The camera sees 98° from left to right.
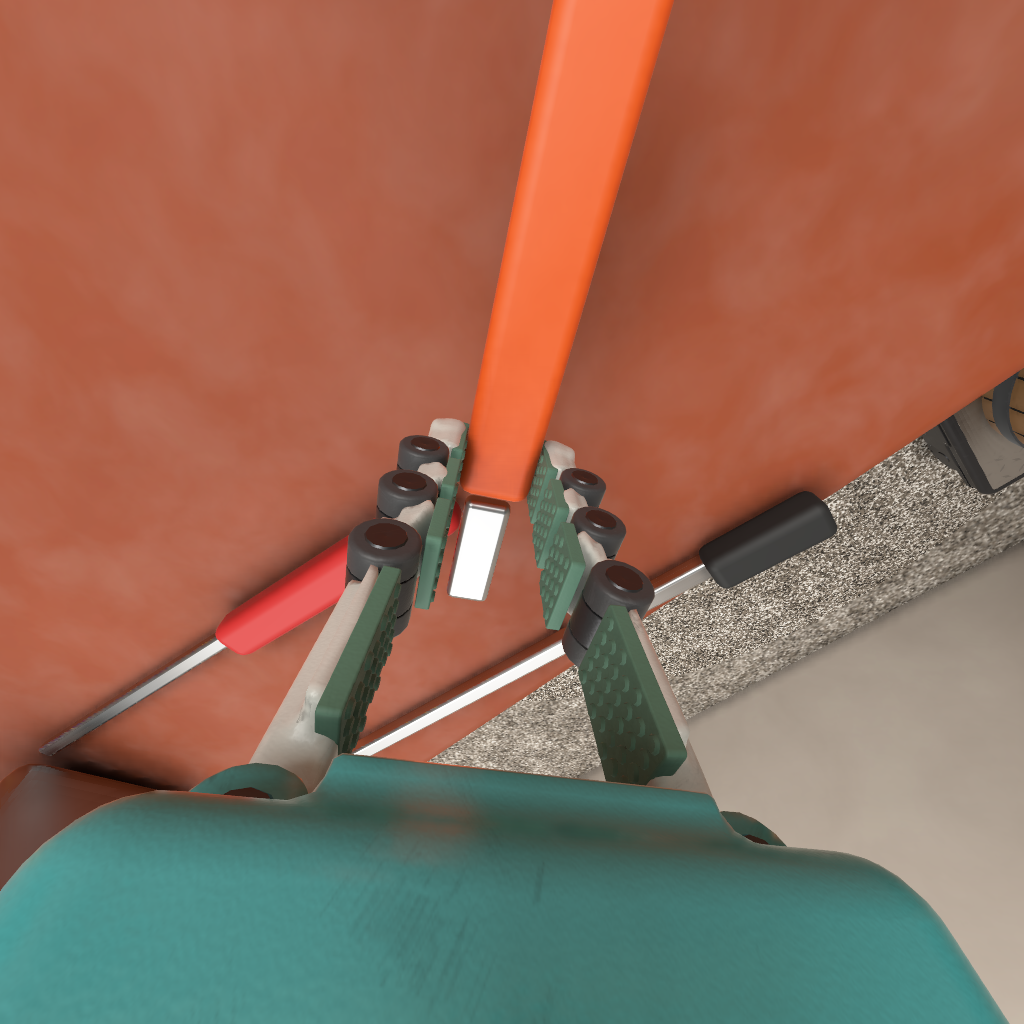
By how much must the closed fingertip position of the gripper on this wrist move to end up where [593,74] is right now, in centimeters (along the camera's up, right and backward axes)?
(8.9, 2.3, 4.8)

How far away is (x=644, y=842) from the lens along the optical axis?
43 millimetres

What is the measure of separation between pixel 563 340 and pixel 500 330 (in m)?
0.019

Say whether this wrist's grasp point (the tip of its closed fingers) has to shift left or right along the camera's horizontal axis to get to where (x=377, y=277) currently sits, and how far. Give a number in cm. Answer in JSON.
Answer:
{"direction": "left", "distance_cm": 5.4}

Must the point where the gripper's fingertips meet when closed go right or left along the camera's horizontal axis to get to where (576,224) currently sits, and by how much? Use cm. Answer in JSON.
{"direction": "right", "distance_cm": 2.1}

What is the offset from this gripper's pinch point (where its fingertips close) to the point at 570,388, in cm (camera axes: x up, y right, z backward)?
(5.1, 3.3, -7.0)

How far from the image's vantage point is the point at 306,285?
19.3 centimetres

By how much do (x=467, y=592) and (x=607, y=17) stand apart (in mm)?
174

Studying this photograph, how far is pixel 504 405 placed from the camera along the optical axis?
141 mm

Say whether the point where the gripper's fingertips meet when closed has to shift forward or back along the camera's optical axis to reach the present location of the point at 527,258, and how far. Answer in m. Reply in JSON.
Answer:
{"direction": "back", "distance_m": 0.029}

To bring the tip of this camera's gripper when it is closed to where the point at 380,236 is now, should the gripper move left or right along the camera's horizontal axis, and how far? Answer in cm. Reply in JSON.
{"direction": "left", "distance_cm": 5.0}

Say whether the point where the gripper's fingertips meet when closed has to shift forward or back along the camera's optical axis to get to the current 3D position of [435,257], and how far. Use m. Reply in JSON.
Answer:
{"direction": "forward", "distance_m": 0.039}

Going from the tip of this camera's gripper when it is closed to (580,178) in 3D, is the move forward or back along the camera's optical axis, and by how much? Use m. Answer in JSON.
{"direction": "back", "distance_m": 0.038}

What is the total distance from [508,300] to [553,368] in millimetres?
23

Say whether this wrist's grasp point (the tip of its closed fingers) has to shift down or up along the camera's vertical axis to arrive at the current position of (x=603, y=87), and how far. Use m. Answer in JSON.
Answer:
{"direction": "up", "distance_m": 0.088}

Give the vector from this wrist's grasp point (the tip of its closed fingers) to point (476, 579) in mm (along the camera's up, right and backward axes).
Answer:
(-38, -10, -37)

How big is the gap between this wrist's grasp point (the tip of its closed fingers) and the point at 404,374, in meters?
0.098

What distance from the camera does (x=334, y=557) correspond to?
9.68 inches

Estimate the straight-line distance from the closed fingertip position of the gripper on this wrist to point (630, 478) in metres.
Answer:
0.120

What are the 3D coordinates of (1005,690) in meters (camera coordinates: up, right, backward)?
(-0.435, 1.203, -1.087)
